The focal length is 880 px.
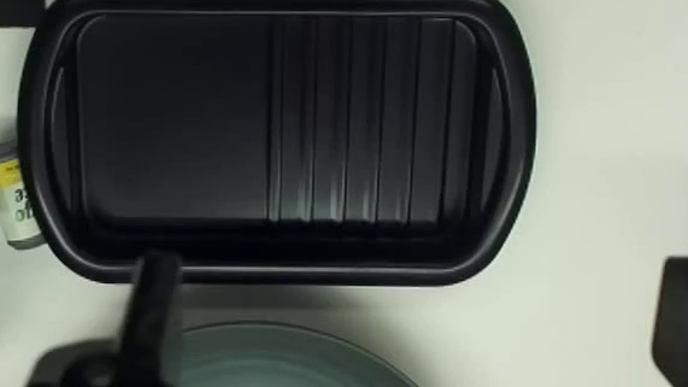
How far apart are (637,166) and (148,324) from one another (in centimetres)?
40.8

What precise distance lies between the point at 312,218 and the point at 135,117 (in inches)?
4.31

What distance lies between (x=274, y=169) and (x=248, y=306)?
81 millimetres

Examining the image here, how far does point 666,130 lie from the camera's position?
0.49 m

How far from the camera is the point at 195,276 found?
1.509ft

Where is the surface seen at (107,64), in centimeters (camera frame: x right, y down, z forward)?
(-12.2, -6.7, 44.6)

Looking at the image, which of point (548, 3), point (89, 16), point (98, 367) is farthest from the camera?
point (548, 3)

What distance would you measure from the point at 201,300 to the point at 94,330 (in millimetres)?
64

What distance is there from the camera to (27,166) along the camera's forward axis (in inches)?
16.96

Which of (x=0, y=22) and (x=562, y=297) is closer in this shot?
(x=0, y=22)

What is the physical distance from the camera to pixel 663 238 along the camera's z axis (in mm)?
504

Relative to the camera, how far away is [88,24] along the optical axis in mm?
436

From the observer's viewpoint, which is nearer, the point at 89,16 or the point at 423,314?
the point at 89,16

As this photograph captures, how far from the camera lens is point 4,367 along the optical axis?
492 millimetres

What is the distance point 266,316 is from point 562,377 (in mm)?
172

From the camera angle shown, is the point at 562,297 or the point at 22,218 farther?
the point at 562,297

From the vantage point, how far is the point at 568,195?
49.2cm

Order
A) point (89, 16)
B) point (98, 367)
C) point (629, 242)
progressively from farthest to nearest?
point (629, 242), point (89, 16), point (98, 367)

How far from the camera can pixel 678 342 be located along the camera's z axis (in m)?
0.16

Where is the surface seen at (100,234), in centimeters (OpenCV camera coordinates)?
(-13.1, 2.2, 46.6)

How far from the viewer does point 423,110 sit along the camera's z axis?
1.536 ft

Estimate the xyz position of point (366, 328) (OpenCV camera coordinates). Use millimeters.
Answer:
(12, 76, 504)

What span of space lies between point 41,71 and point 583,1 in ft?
0.90
